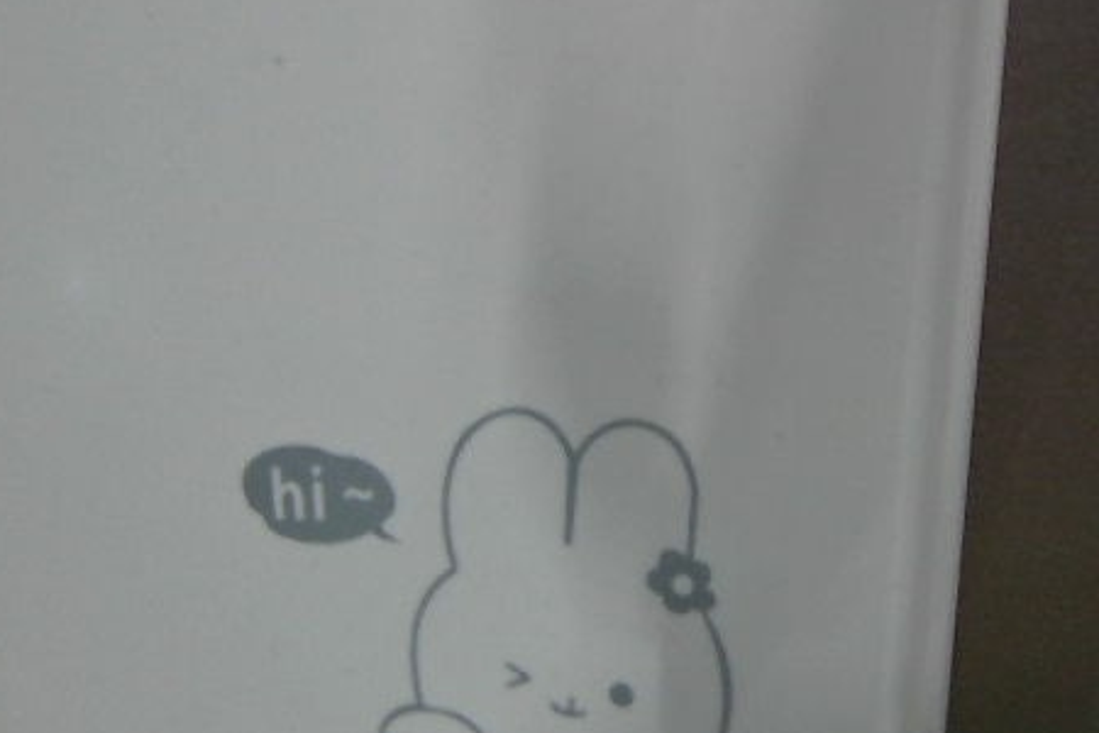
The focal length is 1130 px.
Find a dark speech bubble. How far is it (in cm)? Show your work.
Pixel: (316, 497)
Edge pixels: (318, 448), (318, 541)
Apparent span = 541 - 448 = 93 px
Physical span ≈ 1.6 cm
Distance from the camera = focal length × physical span / apparent span = 1130 × 1.6 / 93 = 19.4 cm
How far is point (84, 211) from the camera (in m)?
0.201
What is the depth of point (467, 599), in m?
0.182
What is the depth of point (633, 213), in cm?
17.5
